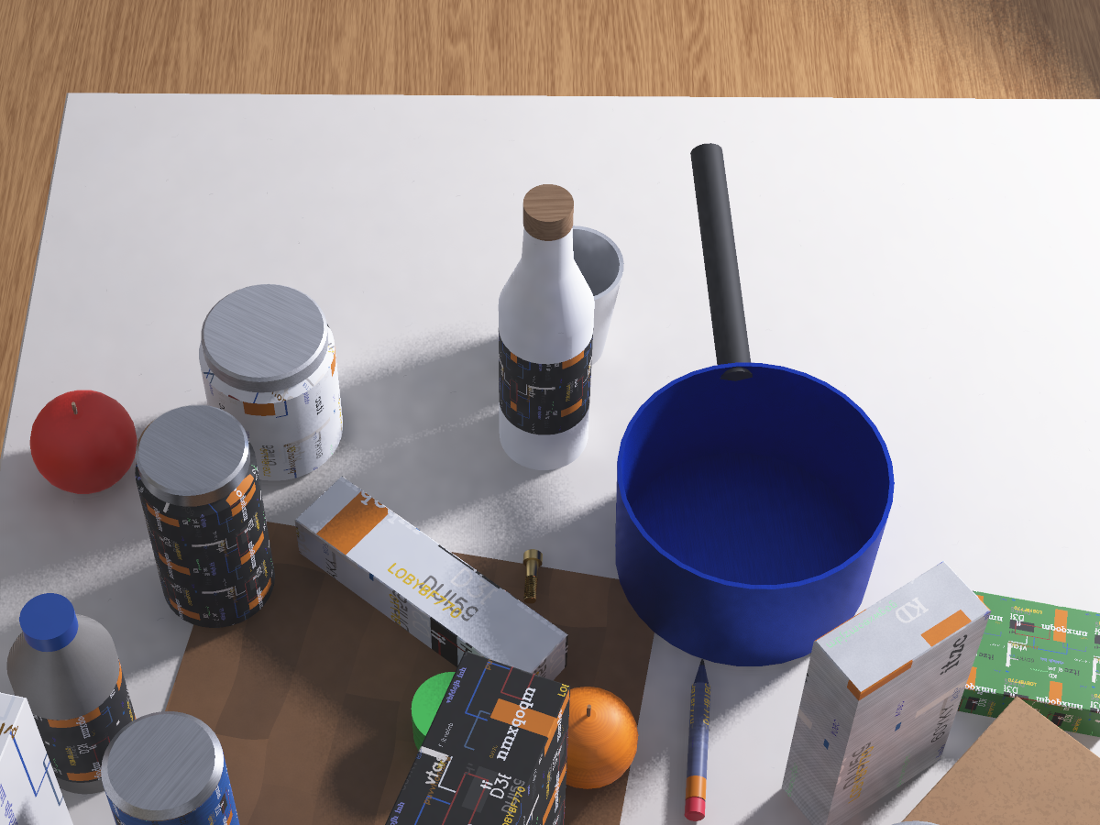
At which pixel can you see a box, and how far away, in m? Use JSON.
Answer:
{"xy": [883, 696], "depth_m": 1.158}

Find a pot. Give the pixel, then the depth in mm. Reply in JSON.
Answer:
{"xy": [746, 487], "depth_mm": 1416}

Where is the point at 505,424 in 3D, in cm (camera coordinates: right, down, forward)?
(-2.9, 0.8, 141.2)

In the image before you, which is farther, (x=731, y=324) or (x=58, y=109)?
(x=58, y=109)

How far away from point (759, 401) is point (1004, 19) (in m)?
1.55

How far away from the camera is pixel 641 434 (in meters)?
1.36

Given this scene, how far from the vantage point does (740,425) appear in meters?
1.41

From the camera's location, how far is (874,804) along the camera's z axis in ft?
4.22

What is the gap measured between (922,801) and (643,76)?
1615mm

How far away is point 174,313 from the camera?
4.936 feet

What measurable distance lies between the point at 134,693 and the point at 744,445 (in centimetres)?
42.8

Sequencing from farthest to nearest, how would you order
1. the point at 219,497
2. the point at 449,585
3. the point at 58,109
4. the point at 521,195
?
the point at 58,109 > the point at 521,195 > the point at 449,585 > the point at 219,497

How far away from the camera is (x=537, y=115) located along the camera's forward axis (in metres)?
1.62

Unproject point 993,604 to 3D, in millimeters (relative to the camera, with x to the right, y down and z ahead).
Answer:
(277, 120, 1337)

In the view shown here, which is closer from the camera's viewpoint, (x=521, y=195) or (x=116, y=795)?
(x=116, y=795)

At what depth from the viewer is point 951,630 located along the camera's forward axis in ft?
3.80

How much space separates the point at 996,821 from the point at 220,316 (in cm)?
56.7

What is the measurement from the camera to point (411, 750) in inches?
51.23

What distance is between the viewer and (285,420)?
1.36 metres
